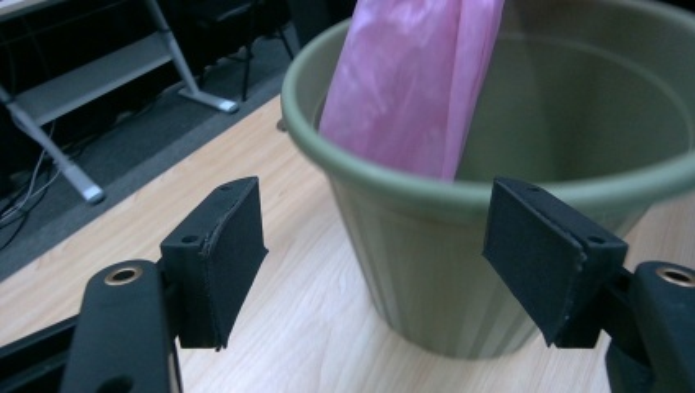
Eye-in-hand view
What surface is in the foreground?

A light wood-grain tabletop

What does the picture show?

Two black gripper fingers are in front of a green, pot-shaped container with a shiny pink item sticking up inside it, on a wood-grain tabletop.

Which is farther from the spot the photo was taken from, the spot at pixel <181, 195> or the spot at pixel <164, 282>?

The spot at pixel <181, 195>.

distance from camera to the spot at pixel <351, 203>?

~18.0 centimeters.

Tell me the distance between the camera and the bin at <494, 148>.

~30.3 centimeters.

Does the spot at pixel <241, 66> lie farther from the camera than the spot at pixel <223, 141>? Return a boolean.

True

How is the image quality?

The image is somewhat soft and grainy, with a dark background.

